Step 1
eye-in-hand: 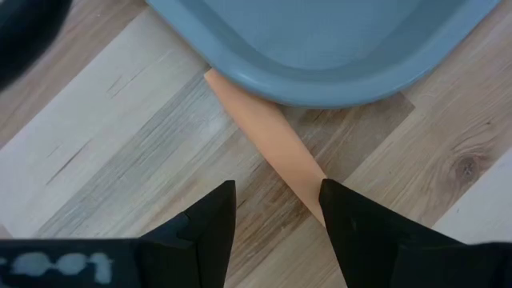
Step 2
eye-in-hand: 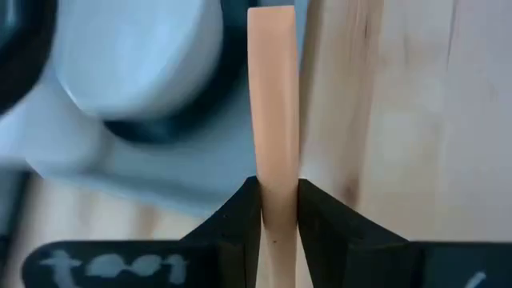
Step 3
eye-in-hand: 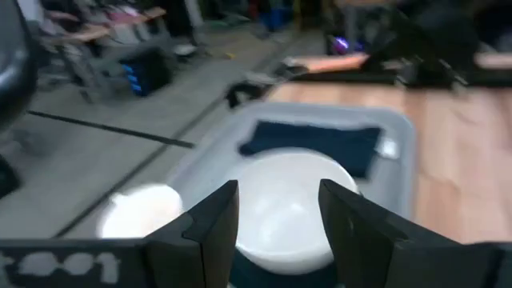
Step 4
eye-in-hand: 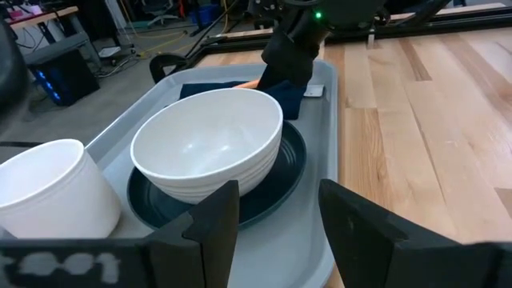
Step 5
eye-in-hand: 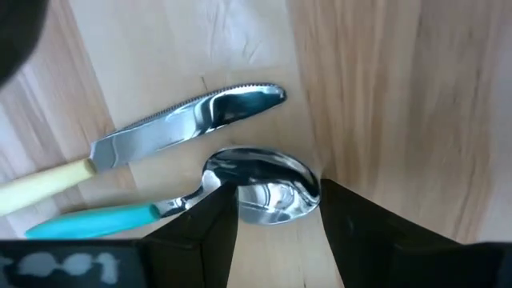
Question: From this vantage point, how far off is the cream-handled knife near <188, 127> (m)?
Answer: Around 0.12 m

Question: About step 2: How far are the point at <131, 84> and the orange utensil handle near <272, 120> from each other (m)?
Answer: Around 0.22 m

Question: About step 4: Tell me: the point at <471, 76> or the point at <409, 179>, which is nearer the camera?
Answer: The point at <409, 179>

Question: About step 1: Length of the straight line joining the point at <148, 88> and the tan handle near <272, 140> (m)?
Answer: Around 0.07 m

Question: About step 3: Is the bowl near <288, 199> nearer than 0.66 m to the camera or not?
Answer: Yes

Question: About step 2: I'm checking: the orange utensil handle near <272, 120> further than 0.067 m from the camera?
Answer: Yes

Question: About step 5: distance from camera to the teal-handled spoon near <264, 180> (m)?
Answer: Around 0.11 m

